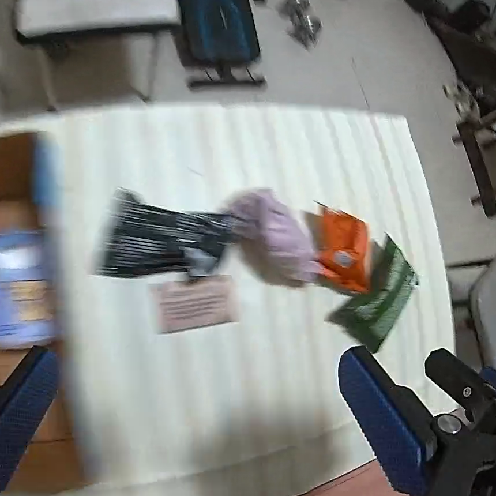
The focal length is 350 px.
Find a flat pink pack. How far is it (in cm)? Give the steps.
Position in the image: (194, 304)
Edges: (156, 310), (234, 296)
Span in the image = √((234 - 156)² + (310 - 296)²) = 79 px
Actual span ≈ 7.7 cm
Depth = focal length × actual span / span in the image = 350 × 7.7 / 79 = 34.1 cm
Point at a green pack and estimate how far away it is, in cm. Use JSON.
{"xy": [378, 298], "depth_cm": 35.2}
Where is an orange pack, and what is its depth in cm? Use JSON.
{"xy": [344, 251], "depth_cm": 34.7}
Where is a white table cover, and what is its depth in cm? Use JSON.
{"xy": [252, 154], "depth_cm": 37.9}
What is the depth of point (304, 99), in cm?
131.9
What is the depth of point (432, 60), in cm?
167.9
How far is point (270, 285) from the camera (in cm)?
35.6
